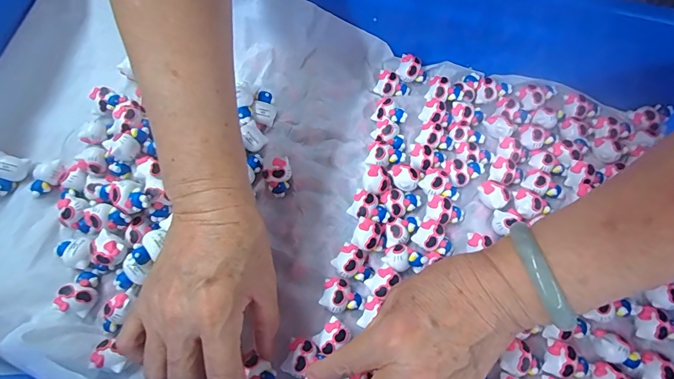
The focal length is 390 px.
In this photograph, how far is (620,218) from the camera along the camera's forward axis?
0.205m

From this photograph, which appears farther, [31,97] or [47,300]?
[31,97]

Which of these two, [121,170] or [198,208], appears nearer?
[198,208]

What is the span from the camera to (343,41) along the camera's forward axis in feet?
1.321

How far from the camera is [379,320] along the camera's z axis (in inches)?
9.14

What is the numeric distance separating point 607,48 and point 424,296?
371 millimetres

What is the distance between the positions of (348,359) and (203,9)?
0.767 ft

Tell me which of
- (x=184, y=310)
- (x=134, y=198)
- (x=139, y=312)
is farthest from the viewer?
(x=134, y=198)

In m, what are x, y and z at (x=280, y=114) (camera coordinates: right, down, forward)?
(-0.056, -0.074, 0.385)

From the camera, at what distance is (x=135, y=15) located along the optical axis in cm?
23.0

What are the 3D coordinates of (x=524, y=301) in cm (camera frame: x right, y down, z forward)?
(10.7, 6.4, 22.4)

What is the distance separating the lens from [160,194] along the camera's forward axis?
307 millimetres

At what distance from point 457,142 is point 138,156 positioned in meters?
0.286

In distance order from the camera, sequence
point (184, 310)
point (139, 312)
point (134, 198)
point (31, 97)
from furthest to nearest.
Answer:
point (31, 97) → point (134, 198) → point (139, 312) → point (184, 310)

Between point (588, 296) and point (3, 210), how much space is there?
43.8 cm

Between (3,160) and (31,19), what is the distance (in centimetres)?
13.4

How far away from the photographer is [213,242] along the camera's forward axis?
0.238 meters

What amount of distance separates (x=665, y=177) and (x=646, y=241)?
0.034m

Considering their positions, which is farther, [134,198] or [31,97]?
[31,97]

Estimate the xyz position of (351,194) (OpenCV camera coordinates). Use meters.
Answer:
(0.013, 0.004, 0.353)

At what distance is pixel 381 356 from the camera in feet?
0.742

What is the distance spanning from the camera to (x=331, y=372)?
24.9 centimetres

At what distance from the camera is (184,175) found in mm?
248
